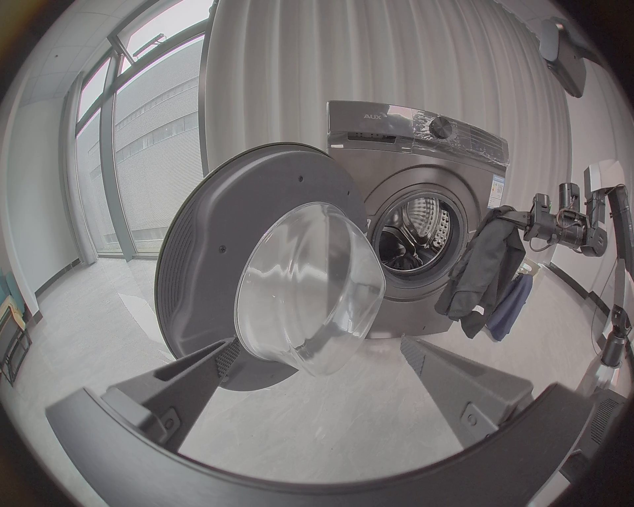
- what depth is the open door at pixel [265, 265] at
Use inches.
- ~8 in
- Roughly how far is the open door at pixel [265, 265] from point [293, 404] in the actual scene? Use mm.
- ~558 mm
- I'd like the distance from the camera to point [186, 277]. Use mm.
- ~140 mm
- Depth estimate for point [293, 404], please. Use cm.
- ~45 cm
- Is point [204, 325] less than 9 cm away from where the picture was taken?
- no
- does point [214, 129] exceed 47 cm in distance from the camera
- yes
